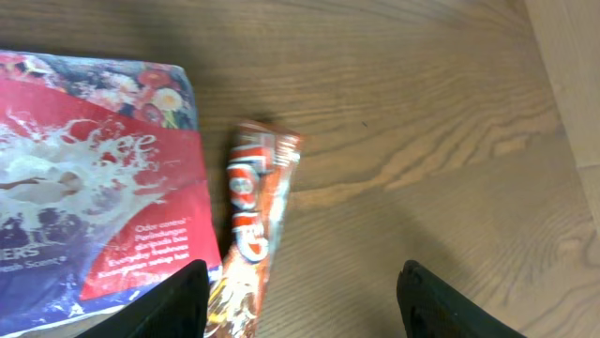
Is the glossy orange packet at (265,151) on the gripper's right or left side?
From what I can see, left.
How far forward, along the gripper's axis, is the glossy orange packet at (265,151) from the tips of the jaws?
12.7 centimetres forward.
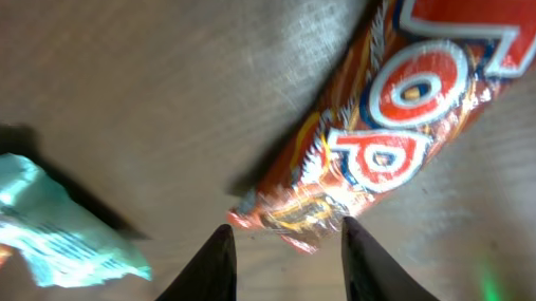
Is the green packet at (7,204) on the gripper's right or left side?
From what I can see, left.
How far forward, along the gripper's axis, is the green packet at (7,204) from the tips of the jaws?
6.0 centimetres forward.
